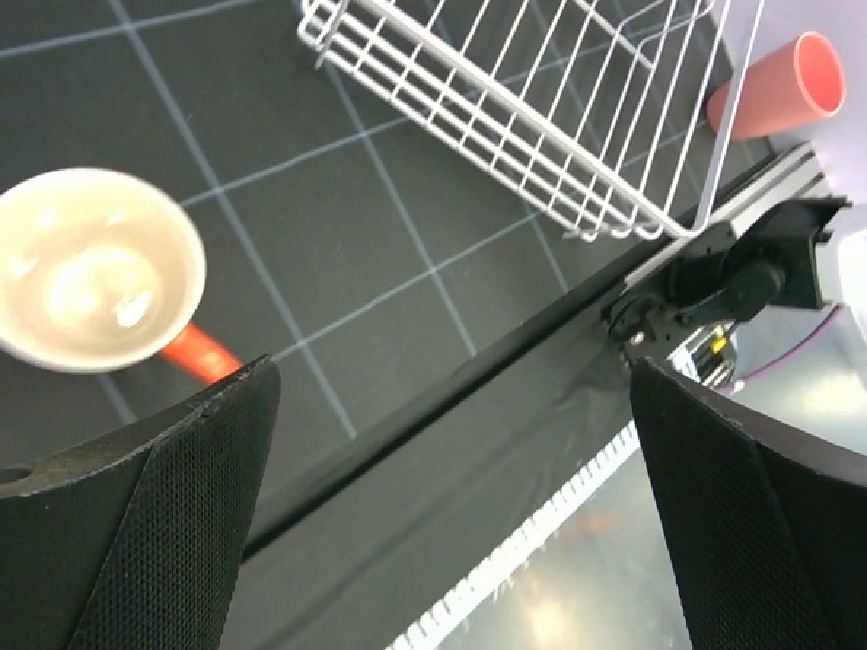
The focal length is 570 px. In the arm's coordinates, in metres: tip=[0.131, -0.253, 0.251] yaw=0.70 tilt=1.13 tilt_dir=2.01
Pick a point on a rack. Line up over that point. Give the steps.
Rack: at (545, 63)
Spot straight below the gripper: (270, 396)
Error right in the picture ≈ 0.209 m
Error up in the picture ≈ 0.288 m
Picture right, in the arm's axes = (cos(yaw), sin(yaw)) = (cos(0.70), sin(0.70)) = (0.765, 0.644)
Picture up, in the arm's axes = (-sin(yaw), cos(yaw)) = (-0.644, 0.765)
Move = error right × picture right + error up × picture up = 0.209 × (0.765, 0.644) + 0.288 × (-0.644, 0.765) = (-0.026, 0.355) m
New position = tip + move = (0.131, -0.253) + (-0.026, 0.355) = (0.105, 0.102) m
Distance to move = √((-0.026)² + 0.355²) = 0.356 m
Lined up before moving (within 0.02 m)? 0.356 ≥ 0.02, so no
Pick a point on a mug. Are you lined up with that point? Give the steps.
Mug: at (102, 255)
Spot straight below the gripper: (270, 396)
Error right in the picture ≈ -0.096 m
Error up in the picture ≈ 0.073 m
Picture right, in the arm's axes = (cos(yaw), sin(yaw)) = (cos(0.70), sin(0.70)) = (0.765, 0.644)
Picture up, in the arm's axes = (-sin(yaw), cos(yaw)) = (-0.644, 0.765)
Move = error right × picture right + error up × picture up = -0.096 × (0.765, 0.644) + 0.073 × (-0.644, 0.765) = (-0.120, -0.006) m
New position = tip + move = (0.131, -0.253) + (-0.120, -0.006) = (0.011, -0.259) m
Distance to move = √((-0.120)² + (-0.006)²) = 0.120 m
Lined up (within 0.02 m)? 0.120 ≥ 0.02, so no
